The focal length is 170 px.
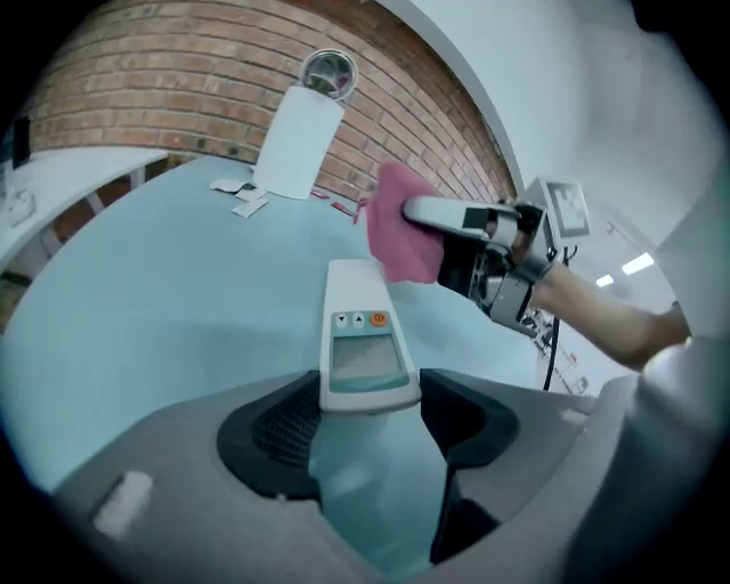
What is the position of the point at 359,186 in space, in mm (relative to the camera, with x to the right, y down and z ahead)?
(-35, -384, 615)

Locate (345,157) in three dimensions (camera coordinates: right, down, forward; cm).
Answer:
(-8.3, -44.5, 51.9)

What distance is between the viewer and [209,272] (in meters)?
0.11

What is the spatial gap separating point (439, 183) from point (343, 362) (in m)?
0.92

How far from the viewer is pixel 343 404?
74 mm

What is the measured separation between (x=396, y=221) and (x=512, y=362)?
13.38 inches

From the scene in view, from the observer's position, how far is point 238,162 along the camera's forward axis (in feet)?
1.24

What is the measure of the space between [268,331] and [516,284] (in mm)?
211

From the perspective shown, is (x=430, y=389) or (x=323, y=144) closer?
(x=430, y=389)

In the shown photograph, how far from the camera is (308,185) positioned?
0.34 metres

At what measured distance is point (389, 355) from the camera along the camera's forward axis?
0.10 metres

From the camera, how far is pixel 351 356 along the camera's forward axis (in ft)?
0.31

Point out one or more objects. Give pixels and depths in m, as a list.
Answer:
- remote control (358, 341): 0.101 m
- cloth (398, 222): 0.163 m

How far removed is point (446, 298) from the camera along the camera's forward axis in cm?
32.1

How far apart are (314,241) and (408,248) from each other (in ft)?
0.45

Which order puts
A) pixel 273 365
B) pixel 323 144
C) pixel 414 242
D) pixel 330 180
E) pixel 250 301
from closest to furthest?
pixel 273 365 → pixel 250 301 → pixel 414 242 → pixel 323 144 → pixel 330 180

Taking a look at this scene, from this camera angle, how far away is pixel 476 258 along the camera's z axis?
0.17m

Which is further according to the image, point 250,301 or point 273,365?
point 250,301
